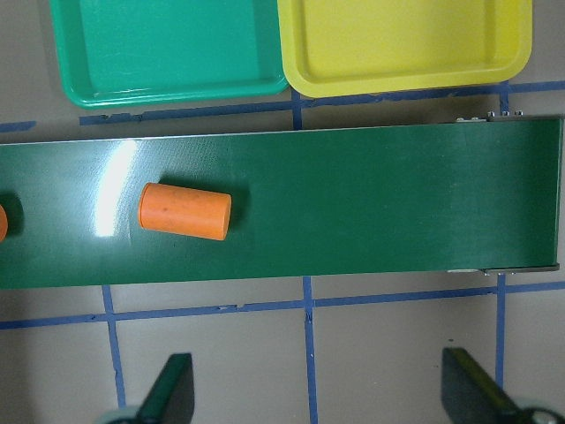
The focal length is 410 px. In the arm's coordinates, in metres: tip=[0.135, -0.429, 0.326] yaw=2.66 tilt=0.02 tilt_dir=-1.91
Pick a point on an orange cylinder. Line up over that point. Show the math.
Orange cylinder: at (173, 209)
Going straight down, the gripper lands at: (297, 244)
Error right in the picture: about -0.117 m
Error up in the picture: about 0.041 m
Picture right, in the arm's axes = (cos(yaw), sin(yaw)) = (cos(2.66), sin(2.66)) = (-0.886, 0.463)
Picture up, in the arm's axes = (-sin(yaw), cos(yaw)) = (-0.463, -0.886)
Move = error right * picture right + error up * picture up = -0.117 * (-0.886, 0.463) + 0.041 * (-0.463, -0.886) = (0.085, -0.090) m
Goal = tip + move = (0.135, -0.429) + (0.085, -0.090) = (0.220, -0.519) m
Distance to move = sqrt(0.085^2 + (-0.090)^2) = 0.124 m
Already lined up (within 0.02 m)? 0.124 >= 0.02, so no
